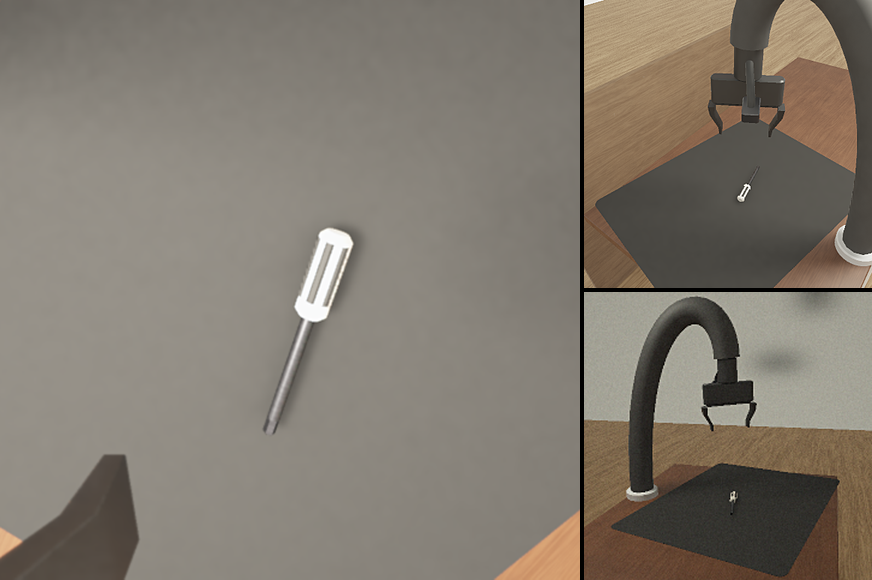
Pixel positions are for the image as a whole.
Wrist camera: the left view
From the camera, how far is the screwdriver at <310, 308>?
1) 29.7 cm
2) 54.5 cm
1

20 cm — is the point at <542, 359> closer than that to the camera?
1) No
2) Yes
1

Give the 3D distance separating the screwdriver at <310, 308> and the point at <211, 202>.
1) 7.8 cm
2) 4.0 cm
1

